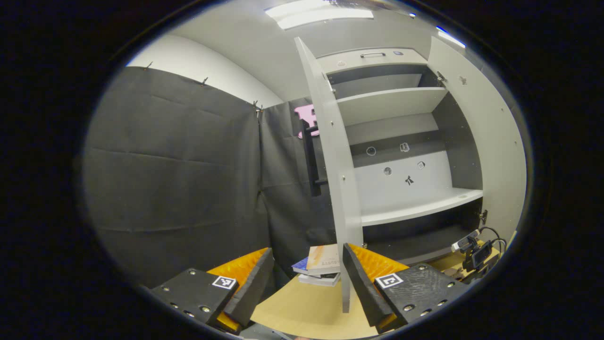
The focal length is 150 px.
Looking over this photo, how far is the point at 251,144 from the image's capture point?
1.007 metres

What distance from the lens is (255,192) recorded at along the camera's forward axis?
94.1cm

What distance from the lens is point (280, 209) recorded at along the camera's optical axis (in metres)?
0.904

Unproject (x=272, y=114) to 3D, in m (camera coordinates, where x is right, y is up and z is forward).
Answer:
(-0.217, 0.492, 1.048)

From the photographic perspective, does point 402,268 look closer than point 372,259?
Yes

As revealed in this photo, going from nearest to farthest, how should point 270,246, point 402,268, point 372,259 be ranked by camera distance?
point 402,268, point 372,259, point 270,246

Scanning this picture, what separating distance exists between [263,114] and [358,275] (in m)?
1.203

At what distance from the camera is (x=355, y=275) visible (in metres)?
0.089

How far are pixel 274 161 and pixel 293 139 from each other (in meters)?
0.204

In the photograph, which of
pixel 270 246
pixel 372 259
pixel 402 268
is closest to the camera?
pixel 402 268

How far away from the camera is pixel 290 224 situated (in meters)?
0.872

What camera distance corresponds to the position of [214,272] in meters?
0.079

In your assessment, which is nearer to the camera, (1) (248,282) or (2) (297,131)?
(1) (248,282)

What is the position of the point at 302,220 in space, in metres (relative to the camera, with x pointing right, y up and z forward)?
(0.011, -0.319, 0.843)

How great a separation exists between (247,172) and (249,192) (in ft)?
0.502

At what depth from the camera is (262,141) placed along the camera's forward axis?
1.019 meters

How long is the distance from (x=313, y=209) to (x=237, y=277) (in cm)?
77.4

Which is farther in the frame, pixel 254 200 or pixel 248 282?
pixel 254 200

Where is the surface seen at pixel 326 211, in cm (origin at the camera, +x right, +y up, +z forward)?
(14.3, -24.5, 80.0)

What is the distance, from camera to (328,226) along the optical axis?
778 mm

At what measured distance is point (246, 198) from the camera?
0.904 meters

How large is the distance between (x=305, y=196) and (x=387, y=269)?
0.790m

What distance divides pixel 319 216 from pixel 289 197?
214 mm
